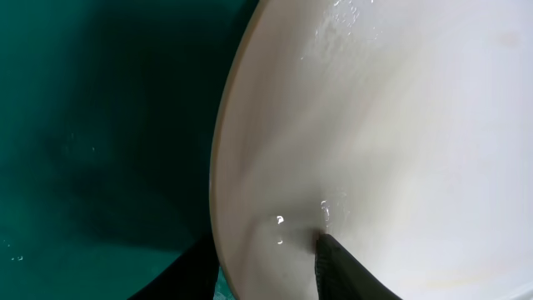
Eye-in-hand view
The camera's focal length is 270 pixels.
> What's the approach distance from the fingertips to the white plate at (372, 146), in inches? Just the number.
0.7
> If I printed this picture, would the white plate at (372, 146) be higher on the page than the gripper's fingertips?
yes
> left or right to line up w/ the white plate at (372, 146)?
right
